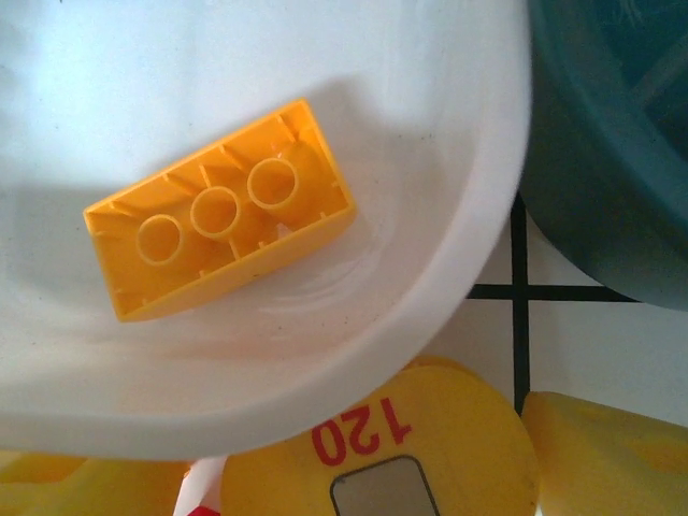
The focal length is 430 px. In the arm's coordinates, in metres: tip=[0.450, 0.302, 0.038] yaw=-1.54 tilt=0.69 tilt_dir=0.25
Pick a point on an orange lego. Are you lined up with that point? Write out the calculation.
Orange lego: at (220, 226)
Spot straight below the gripper: (353, 419)
Offset right in the image: about -0.033 m
Offset up in the image: about 0.045 m
Image right, in the arm's axes = (cos(yaw), sin(yaw)) = (cos(-1.54), sin(-1.54)) = (0.031, -1.000)
Image up, in the arm's axes = (-sin(yaw), cos(yaw)) = (1.000, 0.031)
Move = offset right * image right + offset up * image up = -0.033 * (0.031, -1.000) + 0.045 * (1.000, 0.031) = (0.044, 0.034) m
Goal = tip + move = (0.450, 0.302) + (0.044, 0.034) = (0.494, 0.336) m
Distance to move = sqrt(0.044^2 + 0.034^2) = 0.056 m
Lined up (within 0.02 m)? 0.056 >= 0.02, so no
